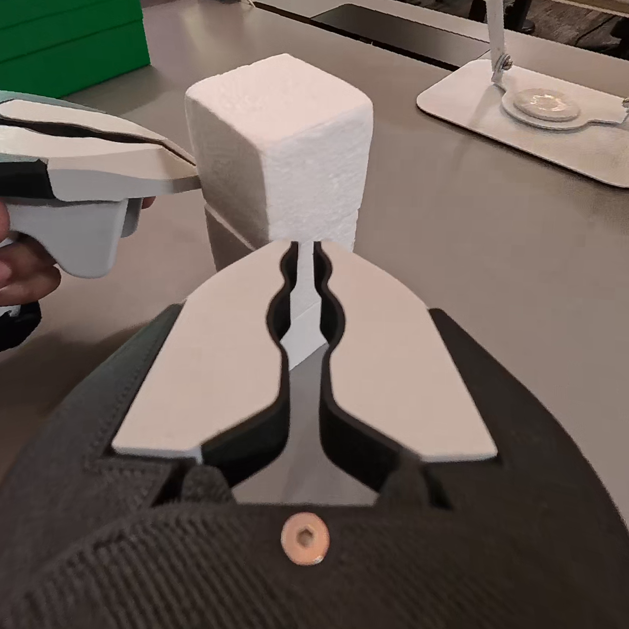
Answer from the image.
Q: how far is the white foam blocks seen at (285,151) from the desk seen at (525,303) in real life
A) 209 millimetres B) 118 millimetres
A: A
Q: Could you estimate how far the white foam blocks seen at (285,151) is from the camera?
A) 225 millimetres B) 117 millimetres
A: B
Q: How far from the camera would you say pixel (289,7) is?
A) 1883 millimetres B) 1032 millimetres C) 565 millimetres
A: C
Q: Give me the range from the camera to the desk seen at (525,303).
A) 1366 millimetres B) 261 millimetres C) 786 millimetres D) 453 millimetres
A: B
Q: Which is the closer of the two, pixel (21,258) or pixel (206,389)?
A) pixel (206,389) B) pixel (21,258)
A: A
